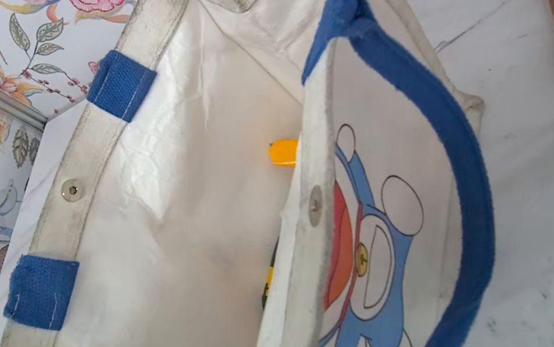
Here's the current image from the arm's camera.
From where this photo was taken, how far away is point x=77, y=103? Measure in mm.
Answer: 851 millimetres
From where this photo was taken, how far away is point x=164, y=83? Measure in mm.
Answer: 267 millimetres
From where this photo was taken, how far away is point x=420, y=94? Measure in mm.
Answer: 213 millimetres
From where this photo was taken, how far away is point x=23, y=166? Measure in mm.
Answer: 850 millimetres
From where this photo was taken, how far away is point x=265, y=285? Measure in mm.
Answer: 339 millimetres
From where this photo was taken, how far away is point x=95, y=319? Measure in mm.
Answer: 228 millimetres
